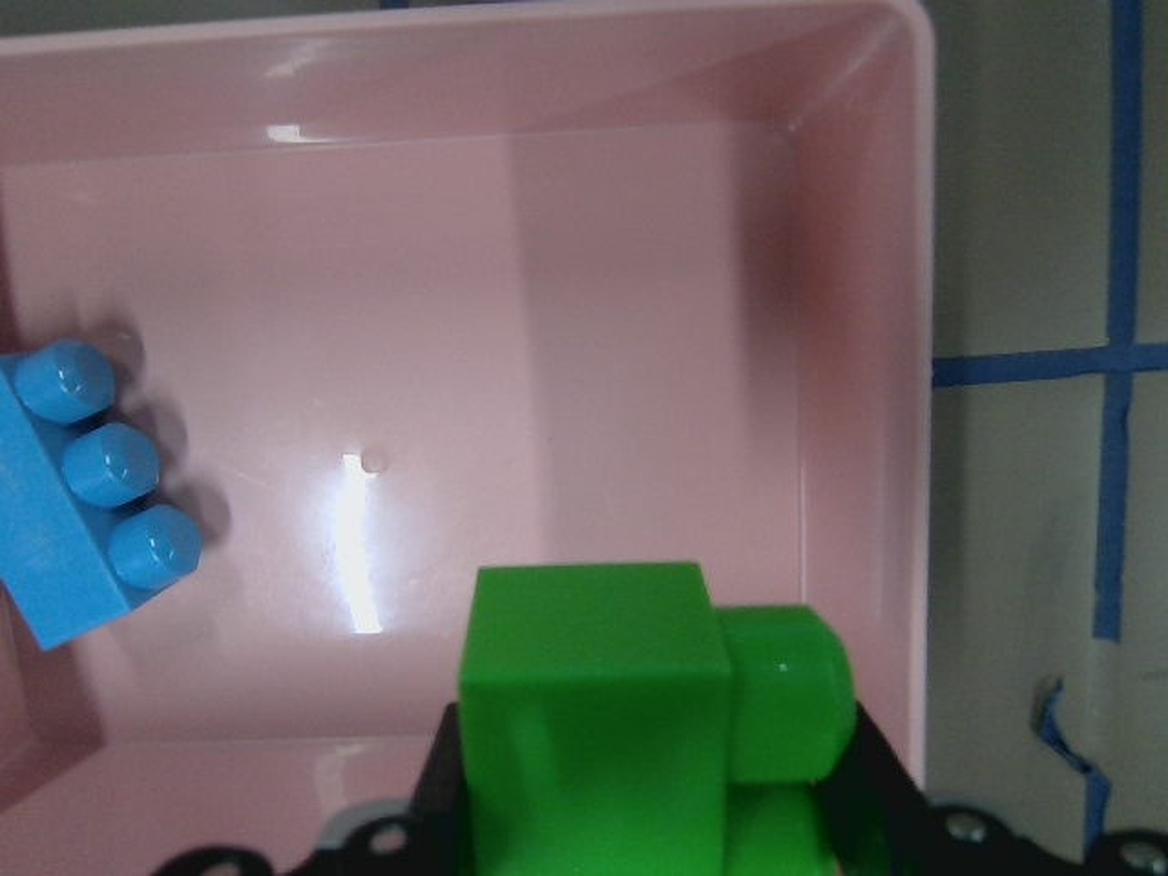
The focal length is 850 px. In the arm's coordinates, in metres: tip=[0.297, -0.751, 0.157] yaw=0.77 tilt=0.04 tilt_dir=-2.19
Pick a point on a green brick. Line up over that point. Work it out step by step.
Green brick: pixel (604, 701)
Where the gripper would land: (650, 743)
Offset right in the image ≈ -0.007 m
Offset up in the image ≈ 0.027 m
Image right, in the arm's axes = (cos(yaw), sin(yaw)) = (cos(0.77), sin(0.77)) = (0.718, 0.696)
Image up, in the arm's axes = (-sin(yaw), cos(yaw)) = (-0.696, 0.718)
Move = offset right · image right + offset up · image up = -0.007 · (0.718, 0.696) + 0.027 · (-0.696, 0.718) = (-0.024, 0.015) m
New position = tip + move = (0.297, -0.751) + (-0.024, 0.015) = (0.273, -0.736) m
Length of the move = √((-0.024)² + 0.015²) = 0.028 m
Already lined up (within 0.02 m)? 0.028 ≥ 0.02, so no
